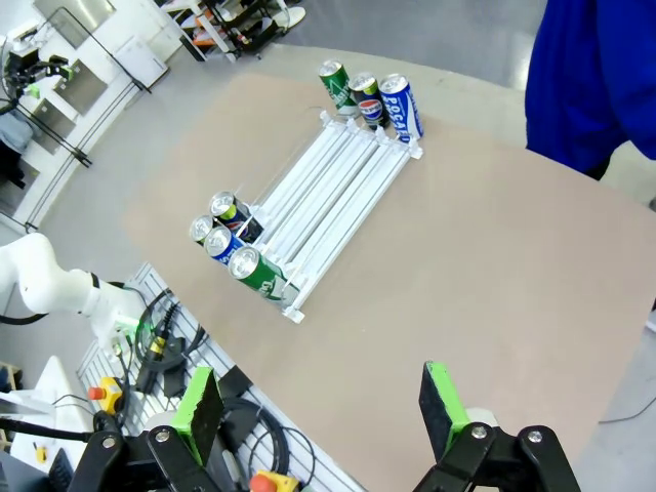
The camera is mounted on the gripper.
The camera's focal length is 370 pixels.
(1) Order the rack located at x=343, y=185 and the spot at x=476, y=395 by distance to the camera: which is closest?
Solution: I'd say the spot at x=476, y=395.
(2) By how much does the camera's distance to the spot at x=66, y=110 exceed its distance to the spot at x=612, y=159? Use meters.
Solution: Close to 1.845 m.
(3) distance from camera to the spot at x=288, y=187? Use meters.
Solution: It's roughly 0.736 m from the lens.
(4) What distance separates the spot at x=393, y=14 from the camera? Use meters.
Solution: Roughly 2.362 m.
